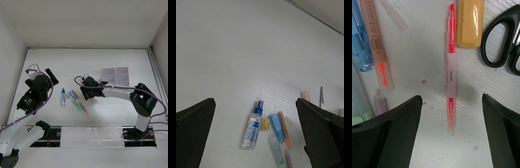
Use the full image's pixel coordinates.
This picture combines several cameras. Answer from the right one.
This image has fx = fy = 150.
Seen from the wrist camera, the black-handled scissors at pixel [516, 40] is offset from the fingertips by 6 cm to the right.
For the fingertips to be even with the black-handled scissors at pixel [516, 40], the arm must advance 4 cm.
The TCP must translate sideways to align with the blue marker at pixel [353, 32], by 9 cm to the left.
The off-center distance of the orange highlighter at pixel [373, 43] from the gripper centerline is 8 cm to the left.
